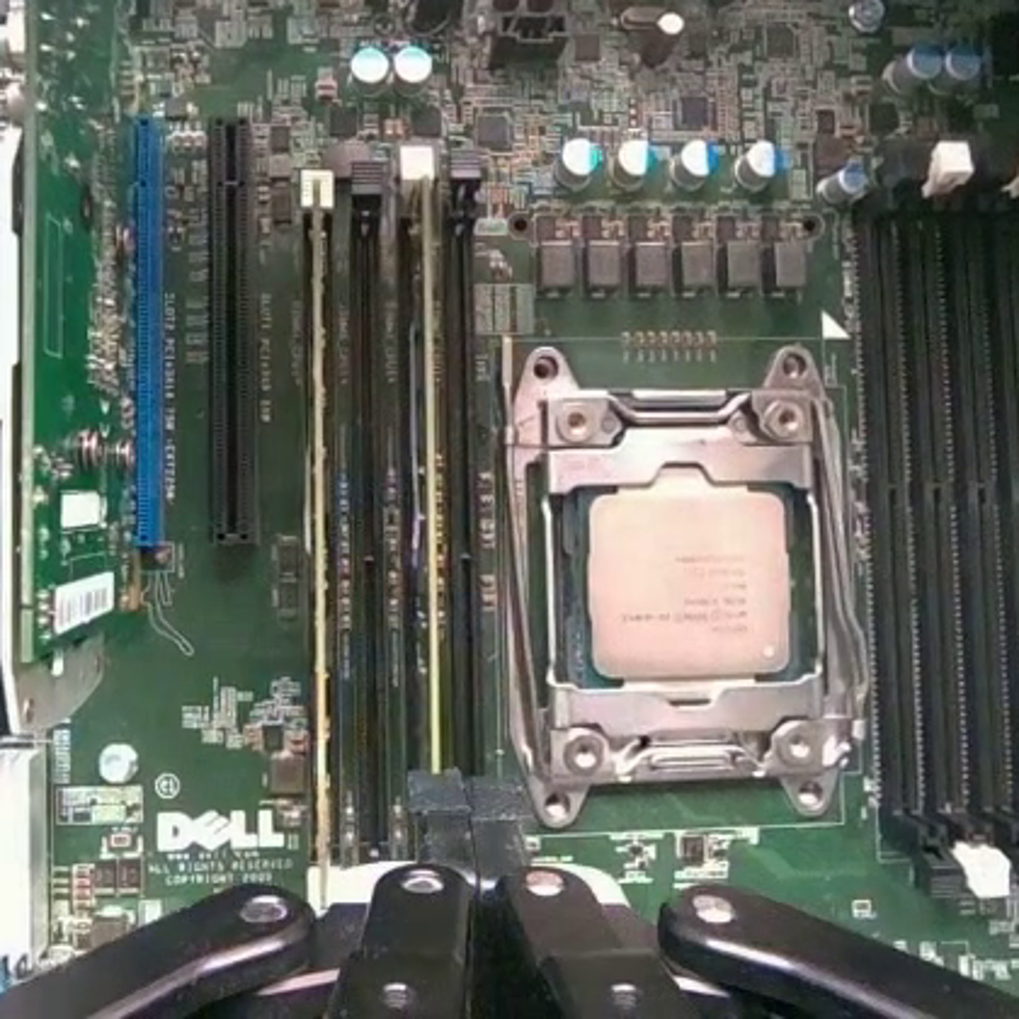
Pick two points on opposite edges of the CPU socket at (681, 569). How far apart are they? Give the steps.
Actual size ≈ 8.4 cm
Endpoints: (673, 390), (692, 783)
Apparent size = sqrt((692 - 673)^2 + (783 - 390)^2) = 393 px
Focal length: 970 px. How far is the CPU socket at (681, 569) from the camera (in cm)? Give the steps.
Distance from the camera = focal length * actual size / apparent size = 970 * 8.4 / 393 = 20.7 cm
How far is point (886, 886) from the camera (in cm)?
20.9
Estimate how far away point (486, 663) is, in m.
0.21
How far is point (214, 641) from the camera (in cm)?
20.5
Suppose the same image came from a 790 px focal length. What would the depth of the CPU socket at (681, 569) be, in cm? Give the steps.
Distance from the camera = focal length * actual size / apparent size = 790 * 8.4 / 393 = 16.9 cm
